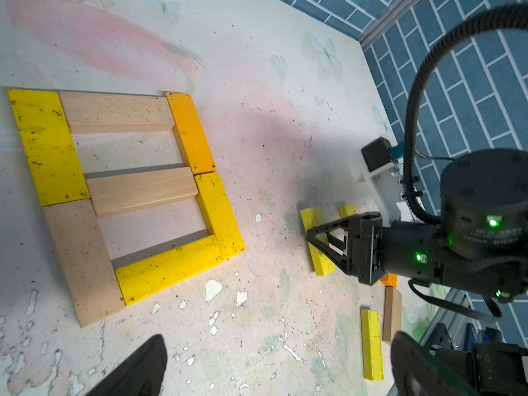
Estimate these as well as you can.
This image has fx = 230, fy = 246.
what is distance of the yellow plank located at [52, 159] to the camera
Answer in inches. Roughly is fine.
Approximately 7 inches.
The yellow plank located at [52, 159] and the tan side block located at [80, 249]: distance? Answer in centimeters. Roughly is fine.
About 7 centimeters, straight-line.
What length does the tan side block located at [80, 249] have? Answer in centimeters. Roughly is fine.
I'd put the tan side block located at [80, 249] at 9 centimeters.
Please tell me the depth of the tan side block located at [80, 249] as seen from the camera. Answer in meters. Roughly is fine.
Its depth is about 0.18 meters.
